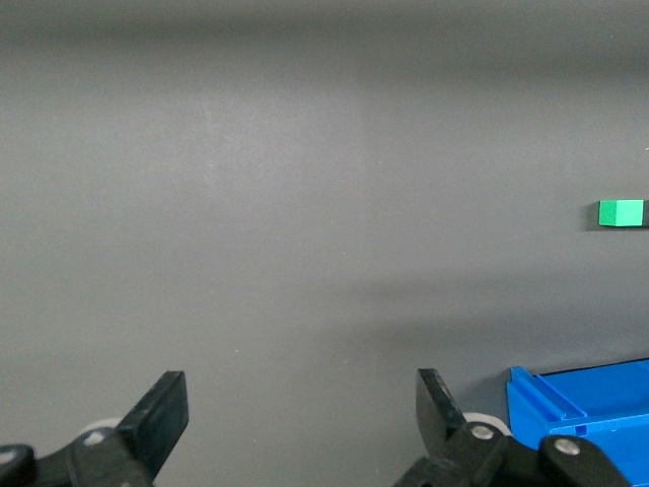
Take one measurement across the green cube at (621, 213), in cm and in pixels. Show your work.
Actual span ≈ 3.6 cm
Edge pixels: (621, 200), (621, 226)
Apparent span = 226 - 200 = 26 px
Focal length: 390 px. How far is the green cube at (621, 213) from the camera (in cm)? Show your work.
Distance from the camera = focal length × actual span / apparent span = 390 × 3.6 / 26 = 54.0 cm
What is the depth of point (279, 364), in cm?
57.8
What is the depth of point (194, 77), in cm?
53.0
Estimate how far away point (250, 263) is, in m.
0.561
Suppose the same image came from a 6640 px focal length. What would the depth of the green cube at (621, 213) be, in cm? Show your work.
Distance from the camera = focal length × actual span / apparent span = 6640 × 3.6 / 26 = 919.4 cm
